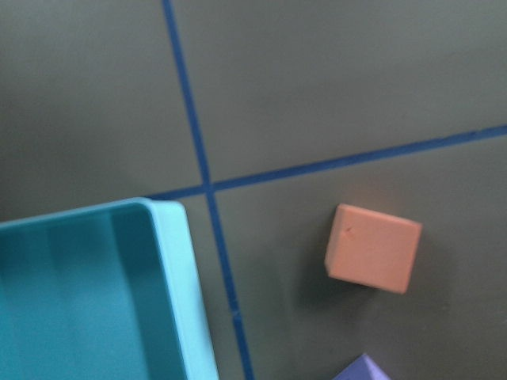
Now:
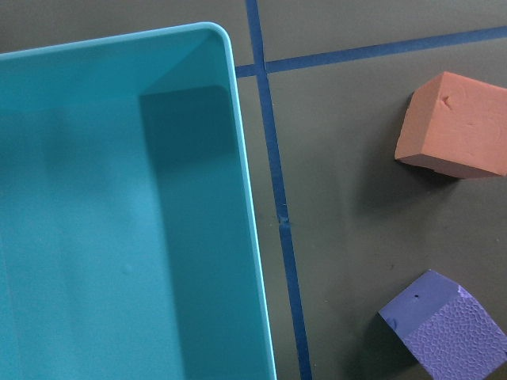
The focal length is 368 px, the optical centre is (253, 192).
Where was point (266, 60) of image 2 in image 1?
[212, 180]
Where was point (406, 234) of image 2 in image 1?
[341, 324]
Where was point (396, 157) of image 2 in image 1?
[326, 260]
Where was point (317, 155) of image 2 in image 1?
[260, 258]
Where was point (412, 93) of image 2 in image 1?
[337, 205]
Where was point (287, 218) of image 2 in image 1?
[238, 312]
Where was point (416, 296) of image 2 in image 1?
[348, 379]
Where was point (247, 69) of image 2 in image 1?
[196, 188]
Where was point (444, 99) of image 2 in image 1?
[347, 230]
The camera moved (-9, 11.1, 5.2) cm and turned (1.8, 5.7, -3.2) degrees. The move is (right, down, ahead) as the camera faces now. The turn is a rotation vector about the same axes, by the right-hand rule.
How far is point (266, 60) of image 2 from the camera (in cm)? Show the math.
Same point in image 1: (212, 180)
Lens distortion: small
Corrected for the turn = (212, 180) rotated by (-1.8, -5.7, 3.2) degrees = (175, 188)
Parallax in y = 188 - 60 = 128 px
Pixels from centre = 188 - 192 = -4 px
Depth = (focal length * move down - pixels from centre * move ahead) / parallax = (368 * 11.1 - (-4) * 5.2) / 128 = (4084.8 - (-20.8)) / 128 = 4105.6 / 128 = 32.1 cm
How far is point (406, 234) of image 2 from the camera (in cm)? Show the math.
Same point in image 1: (341, 324)
Lens distortion: small
Corrected for the turn = (341, 324) rotated by (-1.8, -5.7, 3.2) degrees = (296, 338)
Parallax in x = 296 - 406 = -110 px
Pixels from centre = 296 - 253 = 43 px
Depth = (focal length * move right - pixels from centre * move ahead) / parallax = (368 * (-9) - 43 * 5.2) / (-110) = (-3312 - 223.6) / (-110) = -3535.6 / (-110) = 32.1 cm
